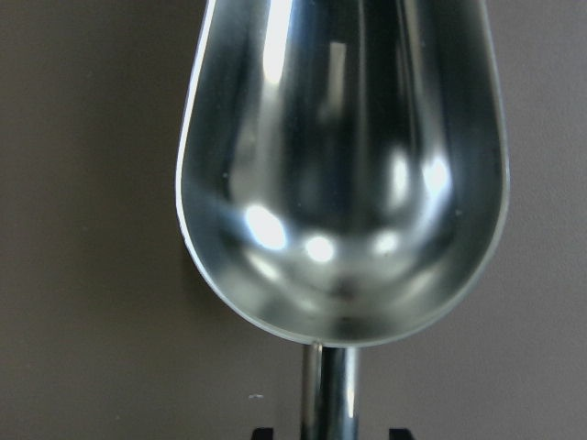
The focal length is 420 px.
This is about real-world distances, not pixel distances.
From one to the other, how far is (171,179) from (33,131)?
0.06 meters

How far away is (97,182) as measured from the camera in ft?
0.55

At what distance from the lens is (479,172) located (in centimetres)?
15.3

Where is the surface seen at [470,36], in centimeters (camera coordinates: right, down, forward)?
(6.3, -6.5, 15.0)

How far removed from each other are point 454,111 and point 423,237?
47 millimetres

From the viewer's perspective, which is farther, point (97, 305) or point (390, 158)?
point (97, 305)

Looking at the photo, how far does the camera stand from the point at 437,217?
0.15 meters

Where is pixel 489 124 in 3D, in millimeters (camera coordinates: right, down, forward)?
(71, -34, 154)

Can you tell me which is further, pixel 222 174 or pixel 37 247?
pixel 37 247

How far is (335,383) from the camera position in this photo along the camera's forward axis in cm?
14.0

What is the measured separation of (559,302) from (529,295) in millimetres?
12

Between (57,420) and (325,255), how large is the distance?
5.41 inches

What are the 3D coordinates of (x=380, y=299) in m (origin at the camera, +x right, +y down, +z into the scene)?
(0.029, 0.027, 0.142)

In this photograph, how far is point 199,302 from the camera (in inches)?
6.79

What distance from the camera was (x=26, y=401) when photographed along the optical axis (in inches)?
7.02

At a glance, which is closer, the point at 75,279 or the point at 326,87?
the point at 326,87

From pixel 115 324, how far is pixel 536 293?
0.561 ft

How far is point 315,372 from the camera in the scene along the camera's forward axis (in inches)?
5.49

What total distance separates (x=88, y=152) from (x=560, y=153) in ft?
0.60

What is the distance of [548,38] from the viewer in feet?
0.52

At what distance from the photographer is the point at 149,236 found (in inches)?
6.66
